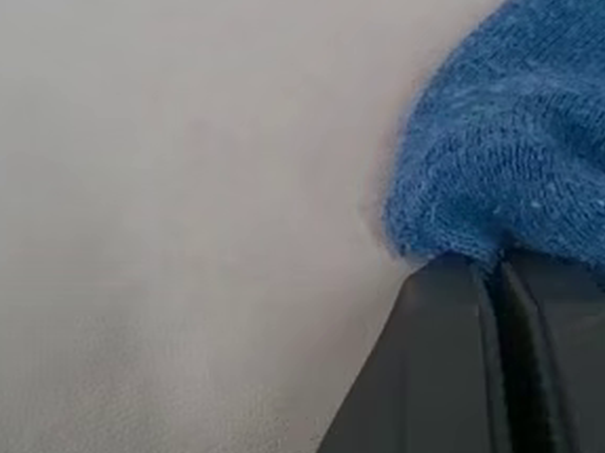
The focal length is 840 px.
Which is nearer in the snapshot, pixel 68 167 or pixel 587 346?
pixel 587 346

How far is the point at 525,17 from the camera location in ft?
0.386

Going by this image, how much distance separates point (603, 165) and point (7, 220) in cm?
7.6

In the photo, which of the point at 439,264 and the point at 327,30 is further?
the point at 327,30

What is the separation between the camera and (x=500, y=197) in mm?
95

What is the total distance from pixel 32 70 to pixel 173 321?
0.157 ft

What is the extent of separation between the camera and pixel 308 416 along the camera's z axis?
0.310 ft

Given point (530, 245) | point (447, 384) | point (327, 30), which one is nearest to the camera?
point (447, 384)

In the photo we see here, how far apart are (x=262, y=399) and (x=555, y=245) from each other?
0.038m

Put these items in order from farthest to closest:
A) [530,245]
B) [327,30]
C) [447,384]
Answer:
1. [327,30]
2. [530,245]
3. [447,384]

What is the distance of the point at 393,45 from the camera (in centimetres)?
12.0

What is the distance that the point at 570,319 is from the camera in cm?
7.4

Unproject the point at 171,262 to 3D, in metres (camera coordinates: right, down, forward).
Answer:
(-0.016, 0.004, 0.107)

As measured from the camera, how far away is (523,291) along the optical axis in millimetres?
81

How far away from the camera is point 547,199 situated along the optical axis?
3.64 inches

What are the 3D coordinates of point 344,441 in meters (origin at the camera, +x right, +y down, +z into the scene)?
(0.004, 0.017, 0.068)

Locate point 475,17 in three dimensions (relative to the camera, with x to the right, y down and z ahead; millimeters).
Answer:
(26, -31, 120)

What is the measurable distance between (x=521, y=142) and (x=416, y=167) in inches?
0.55

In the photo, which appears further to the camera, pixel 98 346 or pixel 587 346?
pixel 98 346

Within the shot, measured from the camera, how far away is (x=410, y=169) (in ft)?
0.342

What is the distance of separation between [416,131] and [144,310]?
4.1 cm

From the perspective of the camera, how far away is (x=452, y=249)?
0.314ft

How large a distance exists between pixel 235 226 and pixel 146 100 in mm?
26
